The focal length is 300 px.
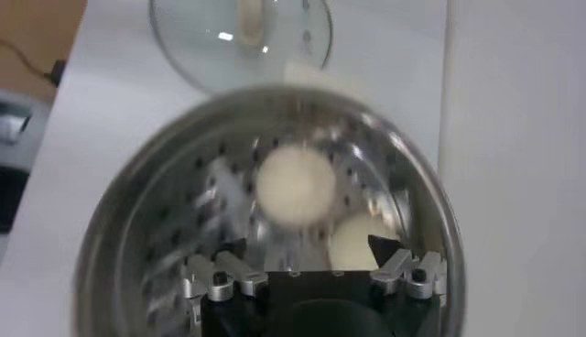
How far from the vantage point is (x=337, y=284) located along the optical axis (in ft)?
0.509

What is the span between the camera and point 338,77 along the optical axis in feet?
1.665

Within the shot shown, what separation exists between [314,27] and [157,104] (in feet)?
0.934

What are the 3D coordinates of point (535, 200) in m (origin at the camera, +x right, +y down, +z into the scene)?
(0.390, 0.042, 0.485)

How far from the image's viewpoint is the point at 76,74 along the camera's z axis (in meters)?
0.409

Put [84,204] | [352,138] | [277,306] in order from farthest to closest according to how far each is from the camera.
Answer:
1. [84,204]
2. [352,138]
3. [277,306]

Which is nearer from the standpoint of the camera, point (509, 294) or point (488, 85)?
point (509, 294)

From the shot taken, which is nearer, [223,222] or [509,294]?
[223,222]

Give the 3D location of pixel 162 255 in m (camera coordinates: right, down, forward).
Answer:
(-0.117, 0.071, 0.264)

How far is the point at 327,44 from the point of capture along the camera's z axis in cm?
51.0

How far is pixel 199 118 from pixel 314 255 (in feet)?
0.562

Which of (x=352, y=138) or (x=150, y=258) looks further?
(x=352, y=138)

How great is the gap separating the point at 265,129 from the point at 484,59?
45.0 centimetres

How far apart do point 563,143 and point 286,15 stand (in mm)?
512

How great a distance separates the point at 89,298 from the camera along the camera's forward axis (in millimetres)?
187

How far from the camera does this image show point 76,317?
7.10 inches

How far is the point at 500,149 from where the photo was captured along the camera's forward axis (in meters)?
0.491

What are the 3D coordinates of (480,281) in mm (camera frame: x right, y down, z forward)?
(287, 166, 463)

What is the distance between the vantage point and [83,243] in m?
0.189

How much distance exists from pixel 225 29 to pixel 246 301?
1.446 ft

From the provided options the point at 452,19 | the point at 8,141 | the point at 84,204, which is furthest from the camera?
the point at 8,141

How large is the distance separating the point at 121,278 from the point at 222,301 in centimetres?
15.4

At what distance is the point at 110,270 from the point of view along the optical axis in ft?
0.751
